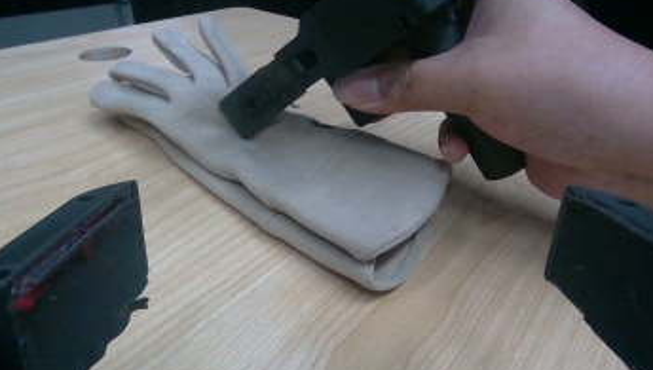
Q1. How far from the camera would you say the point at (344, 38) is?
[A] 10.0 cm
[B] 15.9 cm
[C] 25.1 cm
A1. [B] 15.9 cm

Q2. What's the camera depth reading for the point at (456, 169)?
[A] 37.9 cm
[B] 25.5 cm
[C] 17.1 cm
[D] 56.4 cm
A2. [B] 25.5 cm

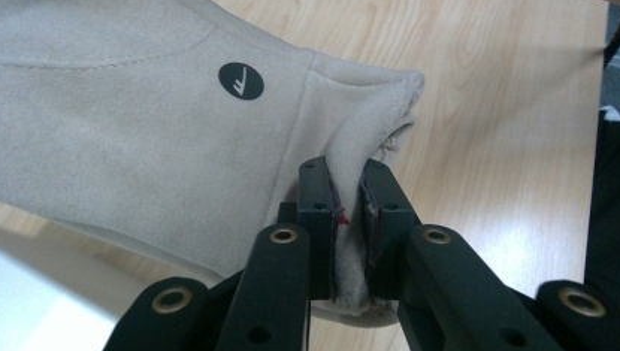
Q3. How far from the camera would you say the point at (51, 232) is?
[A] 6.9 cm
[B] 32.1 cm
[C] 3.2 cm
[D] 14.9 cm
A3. [B] 32.1 cm

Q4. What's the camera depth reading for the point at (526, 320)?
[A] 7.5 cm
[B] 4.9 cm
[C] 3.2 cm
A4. [B] 4.9 cm

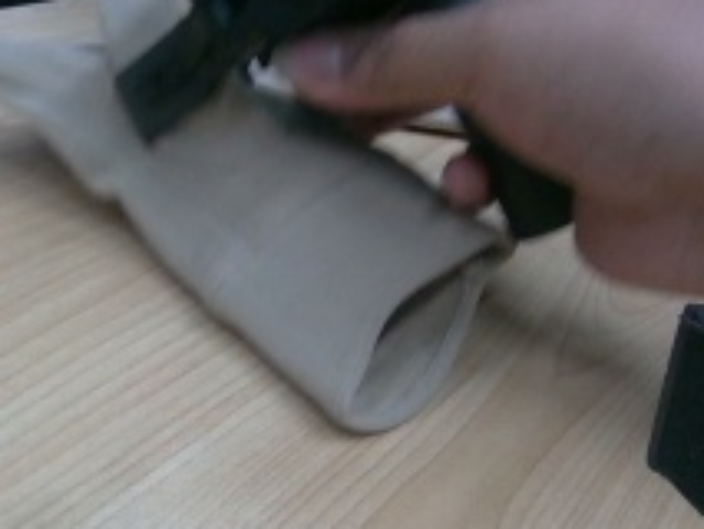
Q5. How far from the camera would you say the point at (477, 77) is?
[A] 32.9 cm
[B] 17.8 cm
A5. [B] 17.8 cm

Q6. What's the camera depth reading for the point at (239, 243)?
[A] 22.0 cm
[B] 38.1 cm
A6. [A] 22.0 cm

